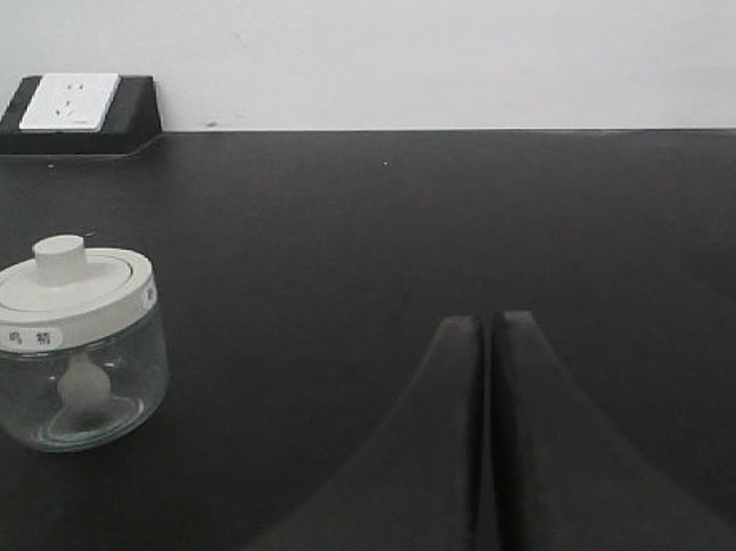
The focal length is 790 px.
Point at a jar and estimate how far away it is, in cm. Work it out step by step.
Location: (69, 344)
Edges: (51, 238), (97, 445)
Span in the image = √((97 − 51)² + (445 − 238)²) = 212 px
Physical span ≈ 10.5 cm
Distance from the camera = focal length × physical span ÷ span in the image = 790 × 10.5 ÷ 212 = 39.1 cm
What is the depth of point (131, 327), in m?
0.392
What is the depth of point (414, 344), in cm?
48.7
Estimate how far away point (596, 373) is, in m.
0.457
